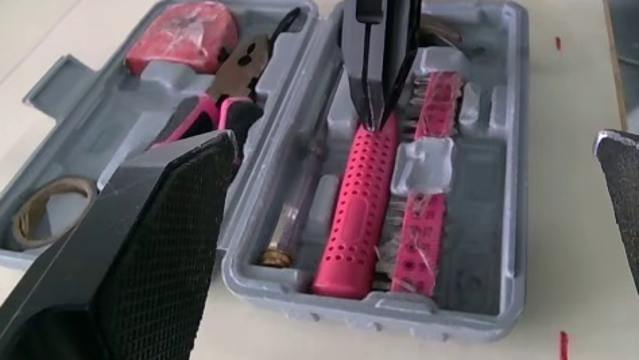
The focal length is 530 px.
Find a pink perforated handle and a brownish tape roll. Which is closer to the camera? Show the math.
Pink perforated handle: pixel (360, 212), depth ≈ 22.3 cm
Brownish tape roll: pixel (43, 213), depth ≈ 25.2 cm
Compare the depths: 22.3 < 25.2
Closer to the camera: pink perforated handle
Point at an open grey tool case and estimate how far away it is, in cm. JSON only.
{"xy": [502, 229], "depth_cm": 22.5}
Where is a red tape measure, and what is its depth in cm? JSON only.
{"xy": [182, 42], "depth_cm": 31.8}
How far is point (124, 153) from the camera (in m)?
0.27
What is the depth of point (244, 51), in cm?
31.2
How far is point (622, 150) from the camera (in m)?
0.10
